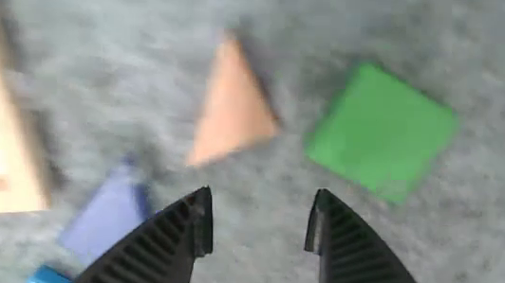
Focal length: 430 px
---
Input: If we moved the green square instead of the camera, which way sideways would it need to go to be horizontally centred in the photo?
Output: left
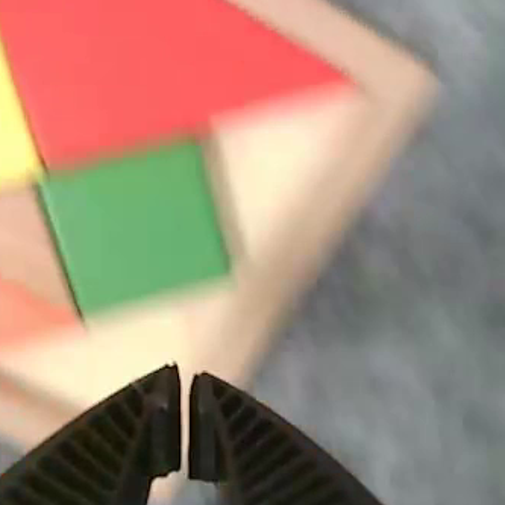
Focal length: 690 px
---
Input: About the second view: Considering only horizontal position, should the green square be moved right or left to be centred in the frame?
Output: right
